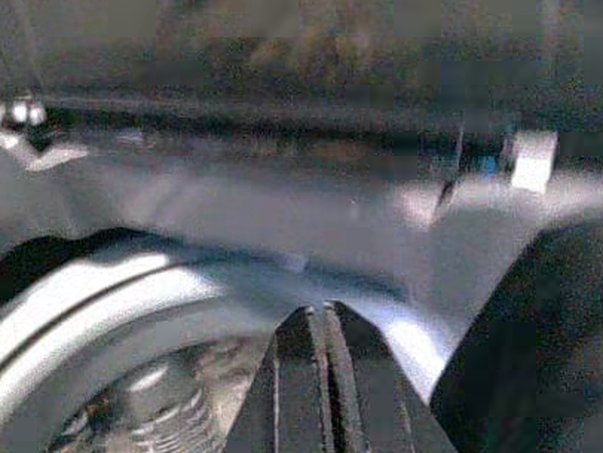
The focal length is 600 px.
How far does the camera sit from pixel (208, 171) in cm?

roughly 34.5 centimeters

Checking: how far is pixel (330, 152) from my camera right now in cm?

roughly 30.5 centimeters

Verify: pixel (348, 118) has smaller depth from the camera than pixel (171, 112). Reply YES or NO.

YES

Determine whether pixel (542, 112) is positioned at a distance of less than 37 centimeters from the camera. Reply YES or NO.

YES

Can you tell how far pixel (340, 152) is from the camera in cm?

roughly 30.2 centimeters

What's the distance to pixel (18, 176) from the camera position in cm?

roughly 40.4 centimeters

